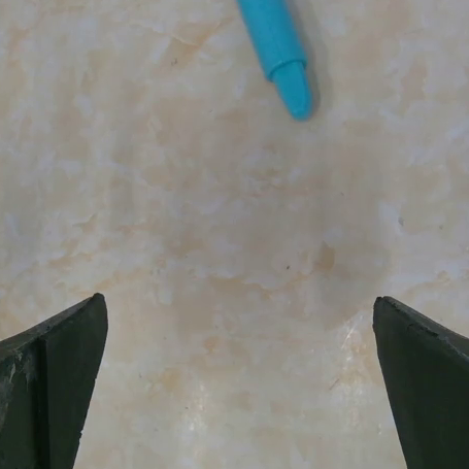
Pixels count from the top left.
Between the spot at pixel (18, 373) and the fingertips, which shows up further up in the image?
the fingertips

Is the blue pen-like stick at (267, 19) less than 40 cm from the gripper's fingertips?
yes

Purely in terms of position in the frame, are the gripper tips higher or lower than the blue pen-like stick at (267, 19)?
lower

